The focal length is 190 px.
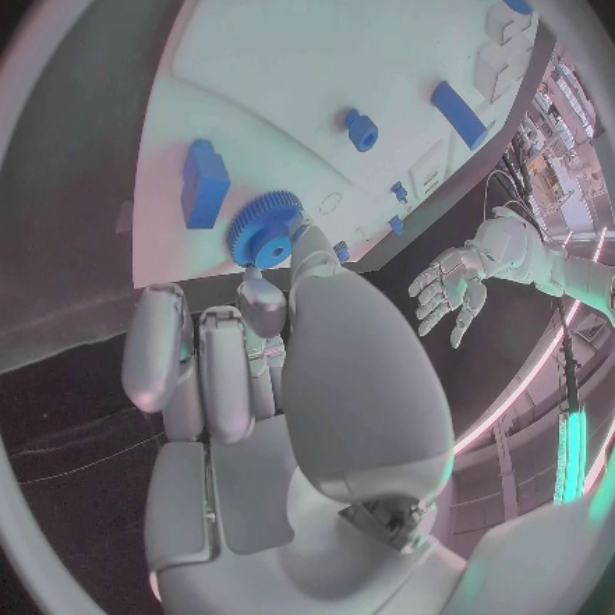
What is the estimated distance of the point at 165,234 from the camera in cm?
8.7

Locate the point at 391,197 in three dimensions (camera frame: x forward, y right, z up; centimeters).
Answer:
(21.6, 11.0, 11.5)

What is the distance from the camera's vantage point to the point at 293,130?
7.0 cm

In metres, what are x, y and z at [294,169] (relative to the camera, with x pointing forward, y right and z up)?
(0.104, -0.008, 0.068)

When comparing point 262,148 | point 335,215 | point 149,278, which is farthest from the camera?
point 335,215

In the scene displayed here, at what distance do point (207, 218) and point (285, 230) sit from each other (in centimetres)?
6.1

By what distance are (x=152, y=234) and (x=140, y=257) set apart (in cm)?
1.8

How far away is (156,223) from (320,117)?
9.3 cm

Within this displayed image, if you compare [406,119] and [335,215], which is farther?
[335,215]

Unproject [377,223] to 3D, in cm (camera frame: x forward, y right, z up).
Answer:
(27.4, 11.0, 10.5)

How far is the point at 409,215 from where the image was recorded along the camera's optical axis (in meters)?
0.33

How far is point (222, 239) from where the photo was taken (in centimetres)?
12.2

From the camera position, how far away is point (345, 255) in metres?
0.25

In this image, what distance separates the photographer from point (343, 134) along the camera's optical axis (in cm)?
8.4

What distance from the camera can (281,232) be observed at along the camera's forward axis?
11.8cm

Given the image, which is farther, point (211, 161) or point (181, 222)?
point (181, 222)

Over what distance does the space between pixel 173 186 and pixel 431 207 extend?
50.9 centimetres

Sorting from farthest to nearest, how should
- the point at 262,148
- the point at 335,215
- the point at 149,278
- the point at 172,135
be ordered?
1. the point at 335,215
2. the point at 149,278
3. the point at 262,148
4. the point at 172,135

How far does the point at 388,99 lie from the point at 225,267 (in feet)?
0.51

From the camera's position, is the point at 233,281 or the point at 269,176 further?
the point at 233,281

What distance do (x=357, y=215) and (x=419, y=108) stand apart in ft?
0.43

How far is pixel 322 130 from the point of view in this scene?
0.08 meters

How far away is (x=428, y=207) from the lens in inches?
14.42
